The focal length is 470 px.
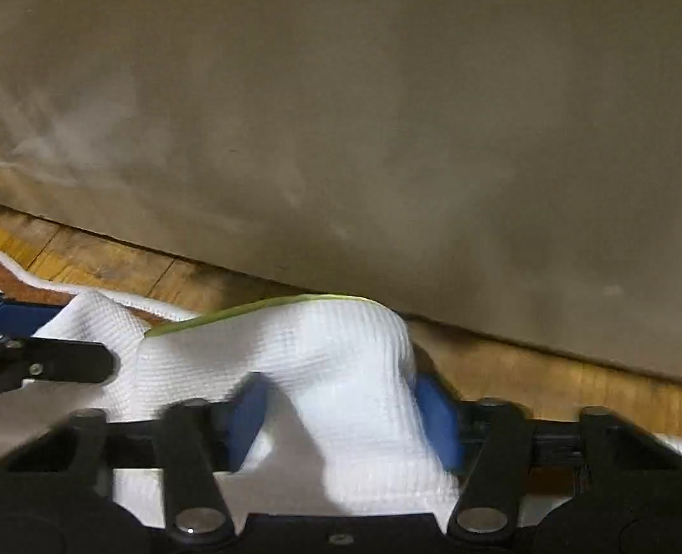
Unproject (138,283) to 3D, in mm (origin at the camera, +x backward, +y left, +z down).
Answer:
(-250, 112, 4)

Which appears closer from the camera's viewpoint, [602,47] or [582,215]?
[602,47]

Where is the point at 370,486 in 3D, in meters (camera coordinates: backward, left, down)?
(-0.135, -0.009, 0.063)

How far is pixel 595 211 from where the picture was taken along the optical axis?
0.364 ft

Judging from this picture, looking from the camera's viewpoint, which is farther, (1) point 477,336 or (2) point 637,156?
(1) point 477,336

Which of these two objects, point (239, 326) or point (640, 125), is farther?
point (239, 326)

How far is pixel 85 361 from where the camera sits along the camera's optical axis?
18.9 cm

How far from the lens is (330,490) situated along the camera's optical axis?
0.461ft

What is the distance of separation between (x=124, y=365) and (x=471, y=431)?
0.539ft

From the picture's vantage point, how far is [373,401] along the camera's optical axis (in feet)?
0.453

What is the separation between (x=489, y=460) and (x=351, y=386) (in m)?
0.071

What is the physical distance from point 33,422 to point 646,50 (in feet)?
0.888

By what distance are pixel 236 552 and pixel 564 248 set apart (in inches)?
4.58

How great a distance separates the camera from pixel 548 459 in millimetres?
86

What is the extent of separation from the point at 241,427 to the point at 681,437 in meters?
0.167

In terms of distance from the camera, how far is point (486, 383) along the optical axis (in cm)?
18.0

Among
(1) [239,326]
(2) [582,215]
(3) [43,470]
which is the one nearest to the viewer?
(3) [43,470]

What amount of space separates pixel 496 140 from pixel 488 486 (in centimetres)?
7.8

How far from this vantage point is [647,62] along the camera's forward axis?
0.073m

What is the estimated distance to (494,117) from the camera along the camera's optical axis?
0.102 metres

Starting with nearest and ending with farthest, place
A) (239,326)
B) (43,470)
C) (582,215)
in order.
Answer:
(43,470) < (582,215) < (239,326)

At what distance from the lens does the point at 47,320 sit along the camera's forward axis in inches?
8.23

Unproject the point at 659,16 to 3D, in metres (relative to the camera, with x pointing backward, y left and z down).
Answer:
(-0.064, -0.058, -0.047)
